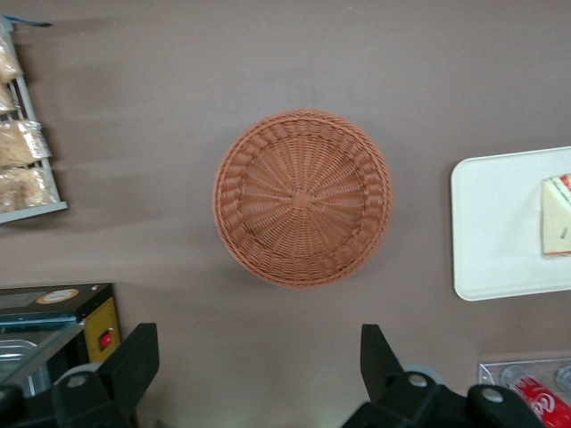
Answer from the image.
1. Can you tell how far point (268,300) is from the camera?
0.653 m
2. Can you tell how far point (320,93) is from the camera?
0.586 m
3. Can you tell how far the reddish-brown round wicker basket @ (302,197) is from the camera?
0.603 m
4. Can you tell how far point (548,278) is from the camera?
0.642 m
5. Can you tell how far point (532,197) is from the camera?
0.615 m
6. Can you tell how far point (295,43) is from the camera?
0.572 m
